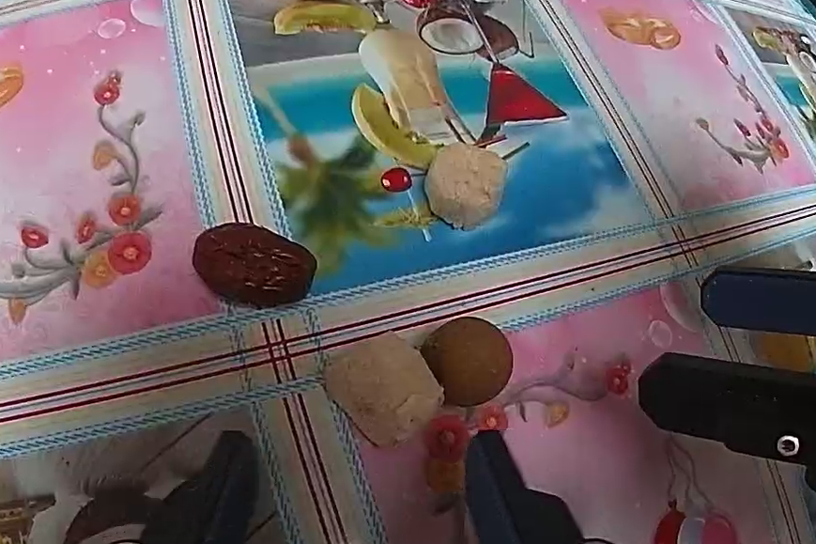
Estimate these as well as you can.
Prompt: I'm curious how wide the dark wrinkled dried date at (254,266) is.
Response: ~19 millimeters

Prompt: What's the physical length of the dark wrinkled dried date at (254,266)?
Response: ~30 millimeters

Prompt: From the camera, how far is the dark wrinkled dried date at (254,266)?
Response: ~134 millimeters

